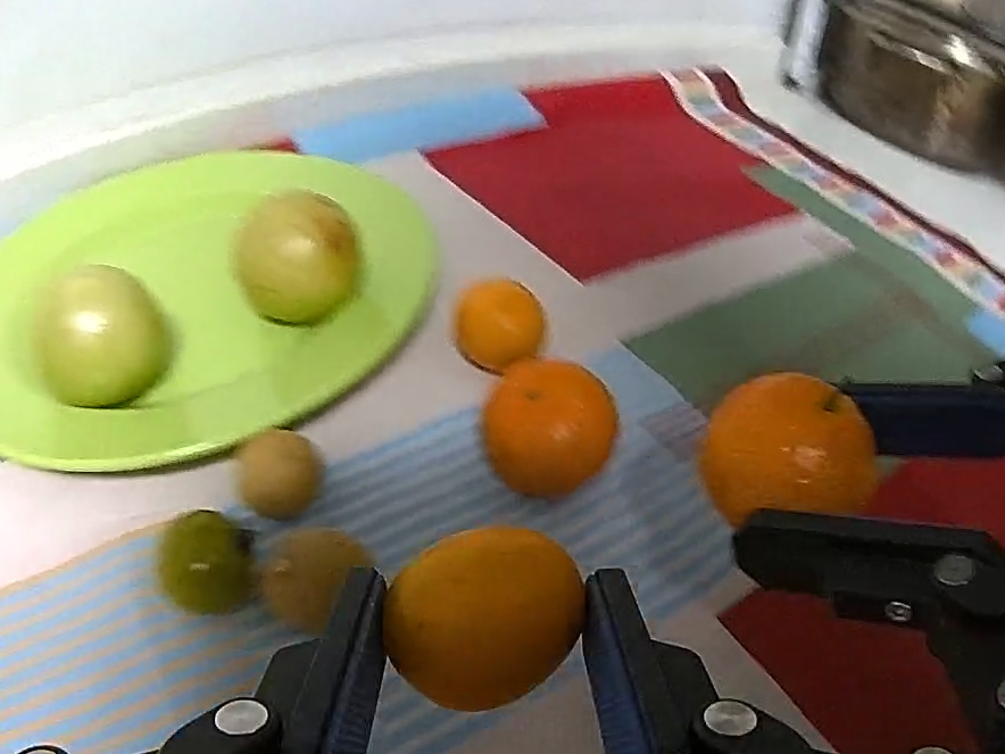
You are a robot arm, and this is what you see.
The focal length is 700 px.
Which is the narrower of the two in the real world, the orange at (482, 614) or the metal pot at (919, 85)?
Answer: orange
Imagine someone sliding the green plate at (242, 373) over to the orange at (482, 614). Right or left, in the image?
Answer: right
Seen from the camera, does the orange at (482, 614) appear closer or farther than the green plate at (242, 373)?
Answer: closer
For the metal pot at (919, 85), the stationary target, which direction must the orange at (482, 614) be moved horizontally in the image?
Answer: right
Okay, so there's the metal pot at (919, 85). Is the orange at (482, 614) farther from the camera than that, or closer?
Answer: closer
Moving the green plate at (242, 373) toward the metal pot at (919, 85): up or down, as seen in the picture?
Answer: up
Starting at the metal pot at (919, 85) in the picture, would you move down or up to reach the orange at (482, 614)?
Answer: down
